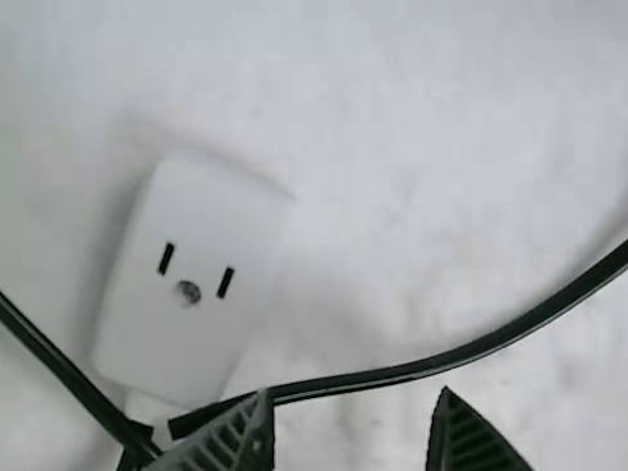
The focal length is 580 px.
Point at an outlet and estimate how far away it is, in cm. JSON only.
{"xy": [189, 287], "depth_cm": 11.2}
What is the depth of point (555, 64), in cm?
11.6
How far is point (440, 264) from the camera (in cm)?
12.6
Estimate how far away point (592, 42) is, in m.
0.114
